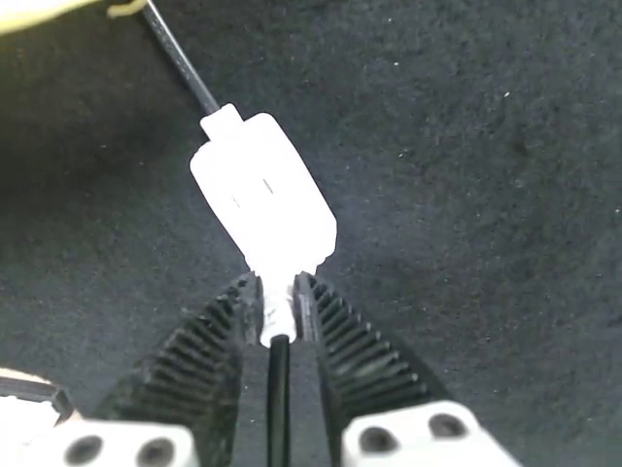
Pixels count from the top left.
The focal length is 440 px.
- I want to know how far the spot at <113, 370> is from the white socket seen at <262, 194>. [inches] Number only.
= 4.5
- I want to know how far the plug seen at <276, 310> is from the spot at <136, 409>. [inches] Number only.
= 1.9
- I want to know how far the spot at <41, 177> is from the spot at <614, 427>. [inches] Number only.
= 10.8
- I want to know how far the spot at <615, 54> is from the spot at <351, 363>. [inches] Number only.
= 5.0
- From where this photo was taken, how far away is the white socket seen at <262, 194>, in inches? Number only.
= 5.4
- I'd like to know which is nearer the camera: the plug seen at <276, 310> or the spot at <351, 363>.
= spot at <351, 363>
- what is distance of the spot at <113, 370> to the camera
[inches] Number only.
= 7.5
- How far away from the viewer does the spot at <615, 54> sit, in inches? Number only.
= 5.4
